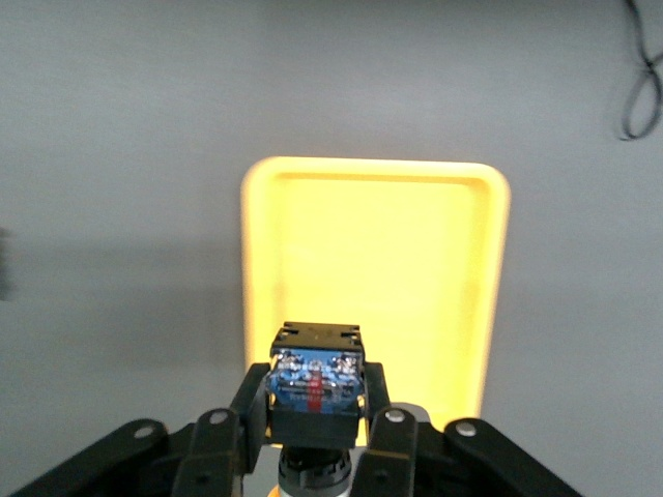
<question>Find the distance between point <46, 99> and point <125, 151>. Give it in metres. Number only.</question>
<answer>0.084</answer>
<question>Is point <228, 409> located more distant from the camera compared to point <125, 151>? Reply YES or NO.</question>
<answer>NO</answer>
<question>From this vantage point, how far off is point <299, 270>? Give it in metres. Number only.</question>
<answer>0.441</answer>
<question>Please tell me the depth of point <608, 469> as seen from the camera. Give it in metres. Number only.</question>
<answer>0.553</answer>
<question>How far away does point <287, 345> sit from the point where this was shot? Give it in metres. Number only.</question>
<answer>0.147</answer>
